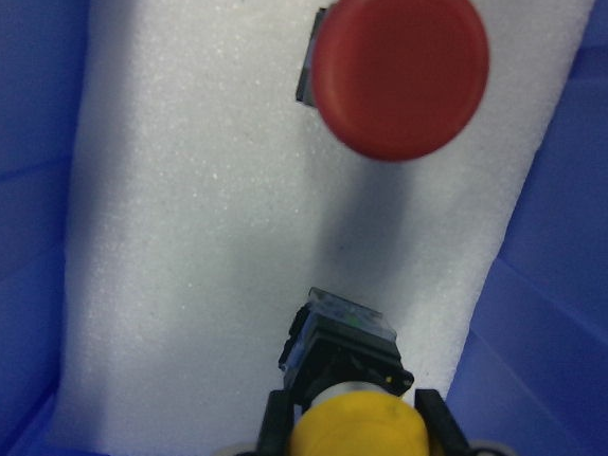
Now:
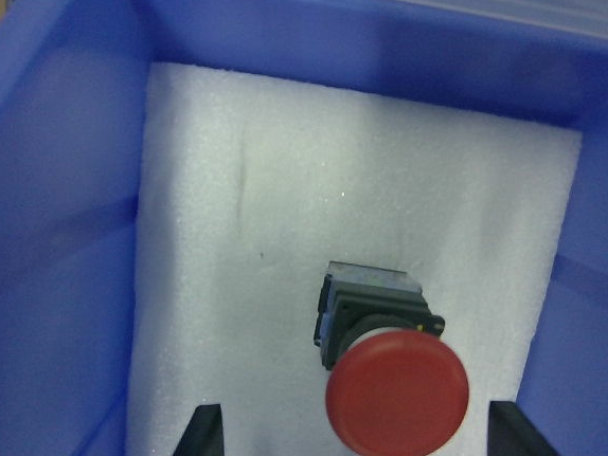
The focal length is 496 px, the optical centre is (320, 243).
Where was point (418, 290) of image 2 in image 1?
moved
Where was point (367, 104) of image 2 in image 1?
out of view
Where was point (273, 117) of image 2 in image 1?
out of view
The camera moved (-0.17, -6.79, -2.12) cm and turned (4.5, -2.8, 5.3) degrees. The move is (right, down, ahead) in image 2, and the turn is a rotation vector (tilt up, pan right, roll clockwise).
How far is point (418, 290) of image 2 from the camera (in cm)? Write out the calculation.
Match in image 1: it moved, so can't triangulate
Estimated depth ≈ 18.6 cm
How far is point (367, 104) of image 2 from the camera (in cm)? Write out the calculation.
Match in image 1: out of view, so can't triangulate
Estimated depth ≈ 19.8 cm
